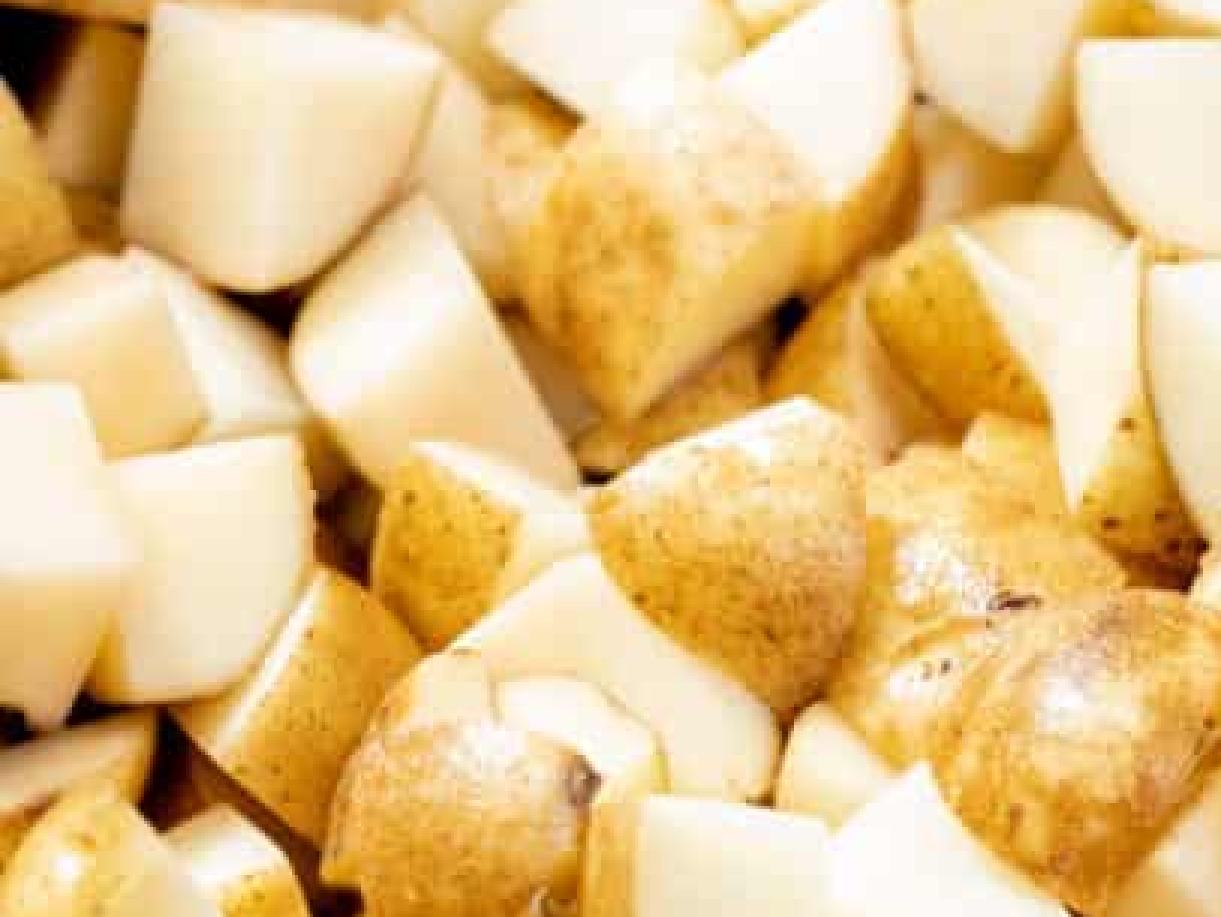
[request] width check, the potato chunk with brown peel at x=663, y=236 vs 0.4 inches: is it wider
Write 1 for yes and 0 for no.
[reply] 1
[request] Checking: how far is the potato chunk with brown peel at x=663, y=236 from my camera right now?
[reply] 22.6 inches
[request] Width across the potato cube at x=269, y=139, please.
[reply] 1.1 inches
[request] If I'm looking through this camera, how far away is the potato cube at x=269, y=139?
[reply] 22.8 inches
